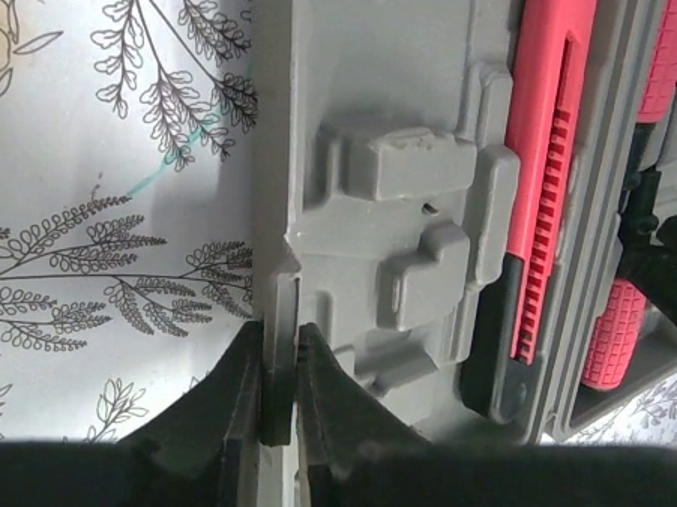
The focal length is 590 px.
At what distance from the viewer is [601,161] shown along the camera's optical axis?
0.196 m

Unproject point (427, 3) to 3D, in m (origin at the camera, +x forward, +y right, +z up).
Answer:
(0.152, 0.023, 0.064)

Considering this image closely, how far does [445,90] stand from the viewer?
0.545 ft

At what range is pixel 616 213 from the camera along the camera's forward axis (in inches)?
8.47

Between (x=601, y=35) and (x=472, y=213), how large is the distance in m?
0.065

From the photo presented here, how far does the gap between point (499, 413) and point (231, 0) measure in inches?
6.62

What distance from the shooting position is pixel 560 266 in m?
0.209

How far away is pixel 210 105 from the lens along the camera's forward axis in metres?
0.129

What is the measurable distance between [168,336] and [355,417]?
0.072 metres

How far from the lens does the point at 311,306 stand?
0.159m

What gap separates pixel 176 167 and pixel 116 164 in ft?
0.045

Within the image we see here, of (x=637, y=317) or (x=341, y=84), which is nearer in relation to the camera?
(x=341, y=84)

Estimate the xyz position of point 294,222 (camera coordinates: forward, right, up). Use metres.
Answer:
(0.128, -0.010, 0.007)

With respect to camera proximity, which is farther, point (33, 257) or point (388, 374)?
point (388, 374)

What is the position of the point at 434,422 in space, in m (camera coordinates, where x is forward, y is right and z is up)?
(0.218, 0.035, -0.062)

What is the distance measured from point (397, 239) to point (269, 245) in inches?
1.85

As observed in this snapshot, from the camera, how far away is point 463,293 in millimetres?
198

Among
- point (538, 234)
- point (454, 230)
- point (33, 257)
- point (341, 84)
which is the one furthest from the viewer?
point (538, 234)

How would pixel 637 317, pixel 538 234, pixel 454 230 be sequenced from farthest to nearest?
pixel 637 317, pixel 538 234, pixel 454 230

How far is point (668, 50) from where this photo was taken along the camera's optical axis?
0.201m

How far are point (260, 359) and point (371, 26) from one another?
0.085 m

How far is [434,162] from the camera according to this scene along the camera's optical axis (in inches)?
6.00

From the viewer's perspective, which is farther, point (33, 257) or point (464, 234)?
point (464, 234)
